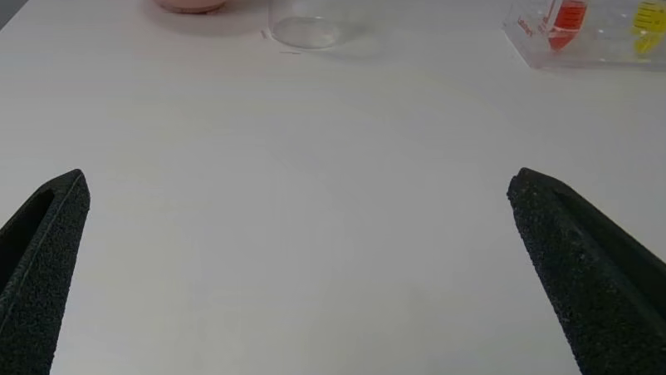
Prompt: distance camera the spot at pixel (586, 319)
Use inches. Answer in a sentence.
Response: Looking through the camera, the spot at pixel (586, 319) is about 3.9 inches away.

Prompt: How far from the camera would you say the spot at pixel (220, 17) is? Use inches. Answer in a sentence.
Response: The z-distance from the camera to the spot at pixel (220, 17) is 20.6 inches.

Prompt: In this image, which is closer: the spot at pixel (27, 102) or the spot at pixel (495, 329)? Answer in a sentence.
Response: Of the spot at pixel (27, 102) and the spot at pixel (495, 329), nearest the camera position is the spot at pixel (495, 329).

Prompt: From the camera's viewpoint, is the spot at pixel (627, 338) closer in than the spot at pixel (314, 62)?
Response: yes

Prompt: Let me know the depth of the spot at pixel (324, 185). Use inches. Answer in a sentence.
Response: Seen from the camera, the spot at pixel (324, 185) lies at a depth of 13.9 inches.

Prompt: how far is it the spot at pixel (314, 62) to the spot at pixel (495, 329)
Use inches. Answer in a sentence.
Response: The segment joining the spot at pixel (314, 62) and the spot at pixel (495, 329) has a length of 11.0 inches.

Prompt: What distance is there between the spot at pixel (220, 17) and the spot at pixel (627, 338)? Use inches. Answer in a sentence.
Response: distance from the spot at pixel (220, 17) to the spot at pixel (627, 338) is roughly 19.7 inches

